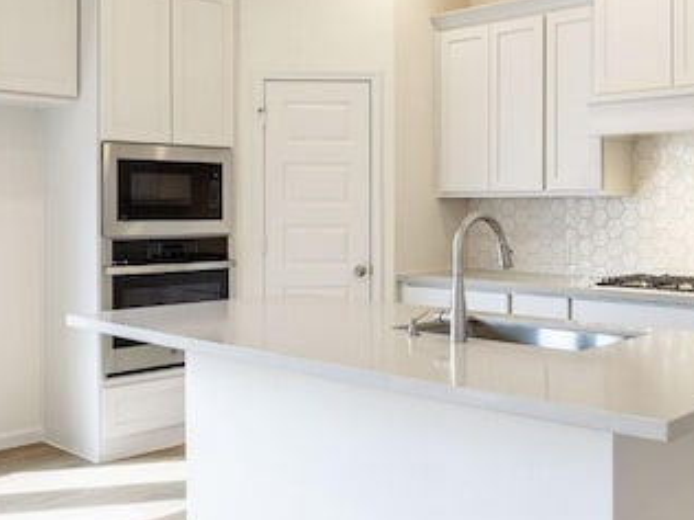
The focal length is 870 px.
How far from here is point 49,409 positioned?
196 inches

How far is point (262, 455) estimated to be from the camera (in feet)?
9.53

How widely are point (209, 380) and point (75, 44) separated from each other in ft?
7.43

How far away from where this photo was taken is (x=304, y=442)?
8.96 feet

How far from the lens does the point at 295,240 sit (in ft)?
16.2

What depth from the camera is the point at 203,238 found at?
4.85 m

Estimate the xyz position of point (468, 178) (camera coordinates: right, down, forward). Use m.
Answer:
(0.70, -0.47, 4.92)

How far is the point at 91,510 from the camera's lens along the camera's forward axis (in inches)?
152

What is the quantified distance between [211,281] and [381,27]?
1.69 m

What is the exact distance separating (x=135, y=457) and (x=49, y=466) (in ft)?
1.27

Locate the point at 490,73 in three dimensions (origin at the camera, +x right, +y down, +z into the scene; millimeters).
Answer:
(804, -1047, 4763)

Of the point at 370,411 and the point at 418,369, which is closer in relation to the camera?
the point at 418,369

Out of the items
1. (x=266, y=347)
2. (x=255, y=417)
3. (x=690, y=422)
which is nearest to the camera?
(x=690, y=422)

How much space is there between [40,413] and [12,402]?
0.16m

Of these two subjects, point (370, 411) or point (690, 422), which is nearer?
point (690, 422)

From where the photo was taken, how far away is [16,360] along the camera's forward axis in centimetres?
495

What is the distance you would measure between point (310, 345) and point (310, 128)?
2.75m

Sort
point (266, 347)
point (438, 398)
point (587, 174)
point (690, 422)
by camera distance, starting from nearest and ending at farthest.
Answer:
point (690, 422) → point (438, 398) → point (266, 347) → point (587, 174)

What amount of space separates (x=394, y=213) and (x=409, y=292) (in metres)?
0.45

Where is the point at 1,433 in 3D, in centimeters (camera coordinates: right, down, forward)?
(-177, 90, 489)

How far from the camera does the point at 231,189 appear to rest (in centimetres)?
492

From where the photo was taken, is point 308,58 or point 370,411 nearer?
point 370,411

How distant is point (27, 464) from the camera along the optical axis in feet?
15.0
